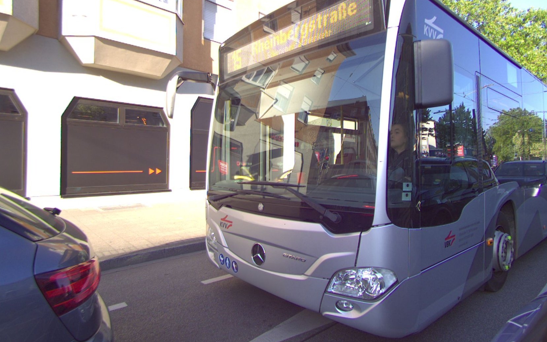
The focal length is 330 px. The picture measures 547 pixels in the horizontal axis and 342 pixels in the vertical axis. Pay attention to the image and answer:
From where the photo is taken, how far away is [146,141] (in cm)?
938

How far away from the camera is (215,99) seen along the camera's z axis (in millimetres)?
3956

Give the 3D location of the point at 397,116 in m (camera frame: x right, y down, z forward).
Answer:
(0.86, -0.36, 2.33)

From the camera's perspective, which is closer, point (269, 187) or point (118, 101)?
point (269, 187)

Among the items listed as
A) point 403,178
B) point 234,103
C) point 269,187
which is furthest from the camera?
point 234,103

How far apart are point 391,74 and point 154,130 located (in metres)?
8.13

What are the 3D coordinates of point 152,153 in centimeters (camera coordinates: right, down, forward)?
(-360, -49, 953)

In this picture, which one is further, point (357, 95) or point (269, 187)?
point (269, 187)

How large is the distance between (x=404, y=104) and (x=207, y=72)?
247 cm

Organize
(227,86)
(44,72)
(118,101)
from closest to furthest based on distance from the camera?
(227,86) < (44,72) < (118,101)

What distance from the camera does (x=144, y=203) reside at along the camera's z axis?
9027 millimetres

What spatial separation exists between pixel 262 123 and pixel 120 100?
5.95m

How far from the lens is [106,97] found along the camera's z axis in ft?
27.8

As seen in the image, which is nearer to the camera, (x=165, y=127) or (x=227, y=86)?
(x=227, y=86)

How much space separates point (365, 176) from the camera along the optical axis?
2.48m

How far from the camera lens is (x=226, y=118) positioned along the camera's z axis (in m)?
4.29

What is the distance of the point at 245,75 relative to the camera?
11.6 feet

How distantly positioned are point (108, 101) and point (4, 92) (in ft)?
7.39

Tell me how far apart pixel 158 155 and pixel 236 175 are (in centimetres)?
617

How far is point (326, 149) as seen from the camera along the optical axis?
379cm

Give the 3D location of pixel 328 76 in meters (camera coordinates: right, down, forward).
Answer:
(0.49, -0.81, 2.93)

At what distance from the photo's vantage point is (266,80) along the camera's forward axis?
339cm

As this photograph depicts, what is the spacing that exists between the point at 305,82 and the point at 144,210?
6.30 metres
